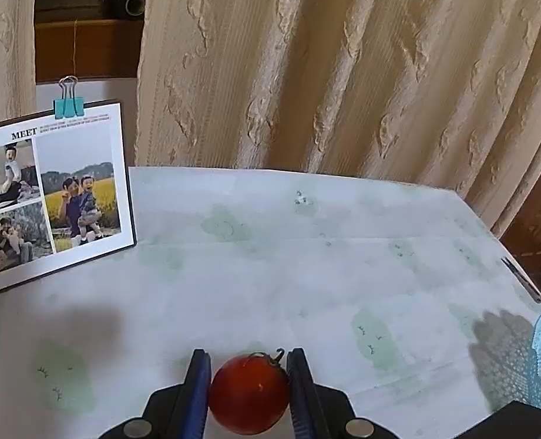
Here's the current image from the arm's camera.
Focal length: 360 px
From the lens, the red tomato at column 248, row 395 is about 10.3 centimetres away.
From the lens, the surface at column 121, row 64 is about 57.3 centimetres away.
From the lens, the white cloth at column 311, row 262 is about 38.1 centimetres away.
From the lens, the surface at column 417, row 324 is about 34.7 centimetres away.
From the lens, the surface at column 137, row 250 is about 33.2 centimetres away.
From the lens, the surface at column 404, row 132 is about 85.4 centimetres away.
